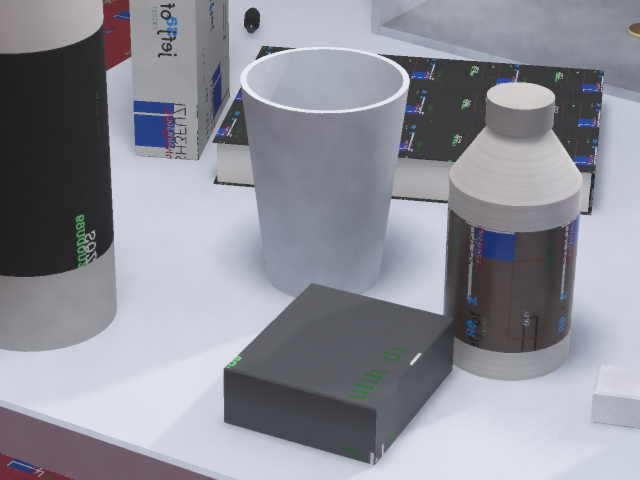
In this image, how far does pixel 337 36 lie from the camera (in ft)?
4.070

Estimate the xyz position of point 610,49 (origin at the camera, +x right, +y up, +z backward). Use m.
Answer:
(0.185, 0.122, -1.207)

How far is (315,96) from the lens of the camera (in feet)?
3.109

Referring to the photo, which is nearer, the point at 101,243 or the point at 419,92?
the point at 101,243

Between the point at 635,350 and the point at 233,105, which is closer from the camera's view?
the point at 635,350

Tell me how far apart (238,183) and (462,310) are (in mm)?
222

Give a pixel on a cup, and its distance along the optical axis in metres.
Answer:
(323, 162), 0.885 metres

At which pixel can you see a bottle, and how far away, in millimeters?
(512, 240), 833 millimeters

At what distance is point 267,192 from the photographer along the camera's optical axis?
35.82 inches

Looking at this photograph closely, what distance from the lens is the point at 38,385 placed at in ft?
2.821

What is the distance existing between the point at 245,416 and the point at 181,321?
100 millimetres

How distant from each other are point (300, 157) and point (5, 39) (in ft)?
0.502

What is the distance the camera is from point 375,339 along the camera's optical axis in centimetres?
84.2

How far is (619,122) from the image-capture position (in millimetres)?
1123

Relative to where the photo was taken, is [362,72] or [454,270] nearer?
[454,270]

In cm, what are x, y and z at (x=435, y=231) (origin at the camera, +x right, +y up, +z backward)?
(6.1, 0.4, -99.7)

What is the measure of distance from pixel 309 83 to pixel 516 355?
0.182 m

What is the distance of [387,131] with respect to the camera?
0.891 metres

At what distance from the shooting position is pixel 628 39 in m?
1.223
